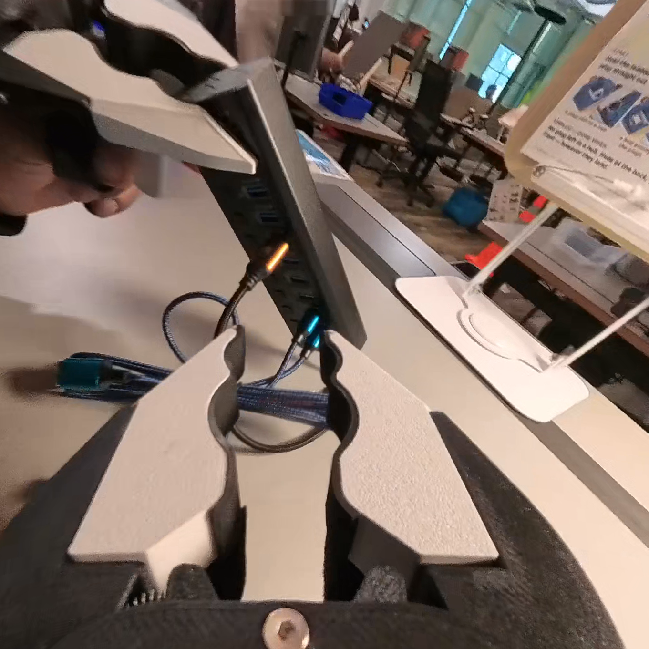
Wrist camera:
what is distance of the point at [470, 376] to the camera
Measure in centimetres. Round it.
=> 41cm
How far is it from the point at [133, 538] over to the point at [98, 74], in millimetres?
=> 173mm
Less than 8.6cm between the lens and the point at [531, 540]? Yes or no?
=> Yes
